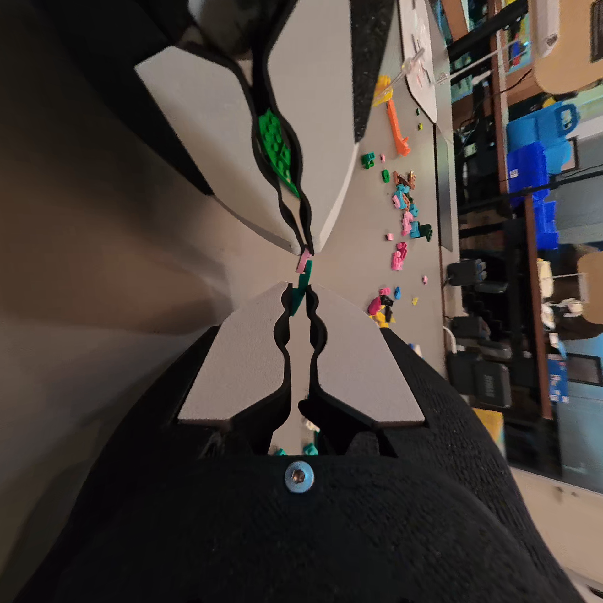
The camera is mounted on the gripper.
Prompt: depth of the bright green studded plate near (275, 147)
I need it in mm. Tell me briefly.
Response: It's roughly 174 mm from the lens.

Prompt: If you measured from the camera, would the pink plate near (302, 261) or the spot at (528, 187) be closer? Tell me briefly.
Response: The pink plate near (302, 261) is closest.

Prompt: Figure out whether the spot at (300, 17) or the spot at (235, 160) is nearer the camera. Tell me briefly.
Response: The spot at (300, 17) is closer.

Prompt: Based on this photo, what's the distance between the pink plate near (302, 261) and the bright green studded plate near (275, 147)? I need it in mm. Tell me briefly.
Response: 94 mm or so.

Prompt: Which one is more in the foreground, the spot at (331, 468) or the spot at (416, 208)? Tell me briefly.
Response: The spot at (331, 468) is closer to the camera.

